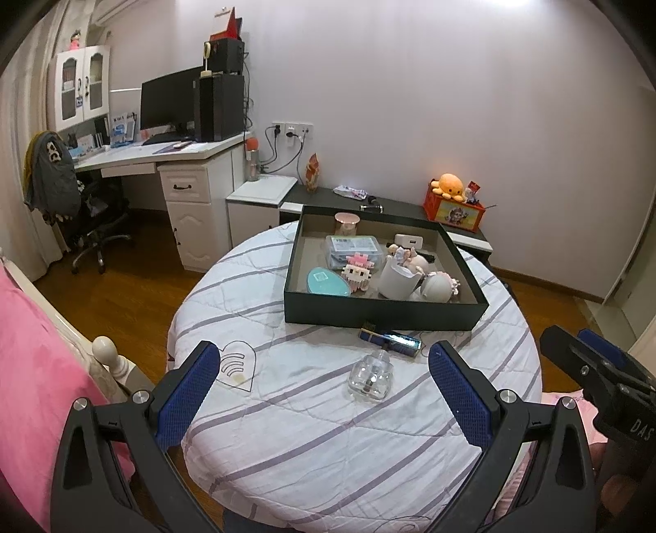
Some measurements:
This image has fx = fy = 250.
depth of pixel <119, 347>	0.91 metres
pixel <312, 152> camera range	1.39 metres
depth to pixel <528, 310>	1.37 metres
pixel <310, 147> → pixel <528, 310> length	1.88 metres
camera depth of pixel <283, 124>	1.30 metres
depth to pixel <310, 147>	1.37 metres
